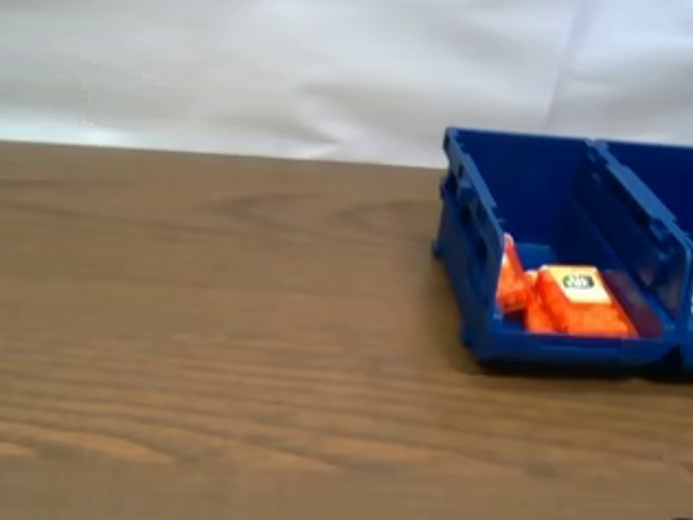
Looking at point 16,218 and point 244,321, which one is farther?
point 16,218

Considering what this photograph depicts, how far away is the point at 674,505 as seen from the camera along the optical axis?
32.4 cm

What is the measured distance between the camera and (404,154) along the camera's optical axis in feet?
1.993

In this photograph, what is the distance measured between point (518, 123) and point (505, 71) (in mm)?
47

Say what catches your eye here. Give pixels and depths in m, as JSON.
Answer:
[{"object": "tray", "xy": [573, 352], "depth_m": 0.376}]

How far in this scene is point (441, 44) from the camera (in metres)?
0.560

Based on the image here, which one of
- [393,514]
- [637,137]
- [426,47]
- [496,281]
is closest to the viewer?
[393,514]

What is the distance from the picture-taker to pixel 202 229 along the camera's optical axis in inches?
19.53

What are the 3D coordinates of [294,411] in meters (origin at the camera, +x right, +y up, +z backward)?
(-0.026, -0.076, -0.351)

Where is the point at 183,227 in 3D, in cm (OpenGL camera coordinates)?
(-11.5, 2.3, -49.6)

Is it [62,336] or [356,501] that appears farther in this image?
[62,336]

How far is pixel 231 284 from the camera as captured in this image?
442mm

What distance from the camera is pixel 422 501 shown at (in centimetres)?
31.1

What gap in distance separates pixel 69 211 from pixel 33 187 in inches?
1.88

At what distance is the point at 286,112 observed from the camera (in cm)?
58.4

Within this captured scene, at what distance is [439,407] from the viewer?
0.365 metres

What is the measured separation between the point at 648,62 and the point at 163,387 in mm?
452

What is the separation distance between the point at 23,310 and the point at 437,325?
0.794ft
